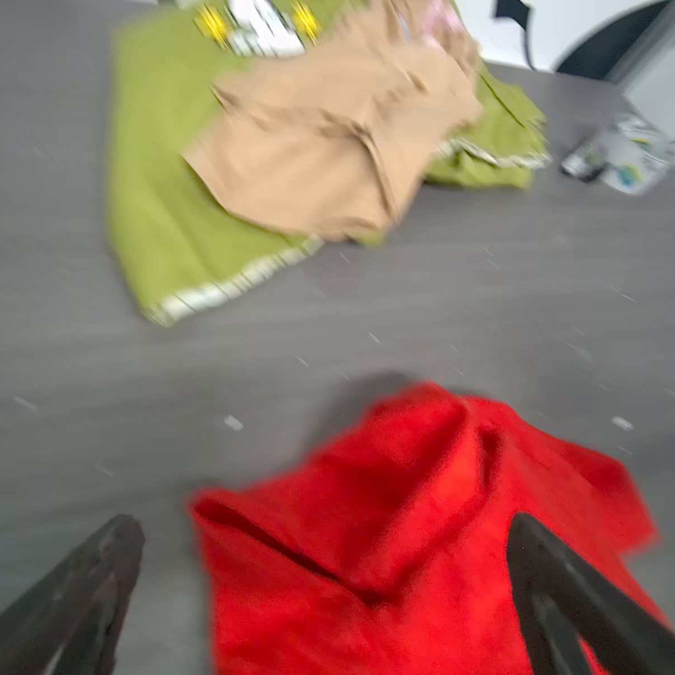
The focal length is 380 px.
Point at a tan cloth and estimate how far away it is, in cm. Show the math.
Position in the image: (328, 132)
Opposite edges: (304, 54), (396, 221)
Size in the image = √((396 − 304)² + (221 − 54)²) = 191 px
Actual size ≈ 16.1 cm
Distance = focal length × actual size ÷ size in the image = 380 × 16.1 ÷ 191 = 32.0 cm
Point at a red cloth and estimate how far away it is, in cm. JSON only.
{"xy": [414, 563], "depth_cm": 17.2}
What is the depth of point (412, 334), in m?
0.303
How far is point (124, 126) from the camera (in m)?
0.288
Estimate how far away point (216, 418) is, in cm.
23.6
